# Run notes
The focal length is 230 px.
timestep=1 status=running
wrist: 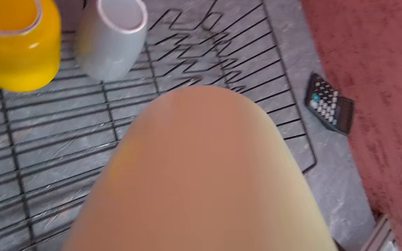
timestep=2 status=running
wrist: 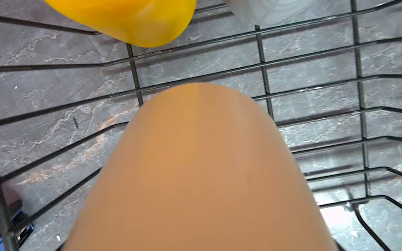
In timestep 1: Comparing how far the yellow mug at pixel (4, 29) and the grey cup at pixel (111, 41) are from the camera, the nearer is the yellow mug.
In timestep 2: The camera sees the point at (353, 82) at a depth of 21.6 cm.
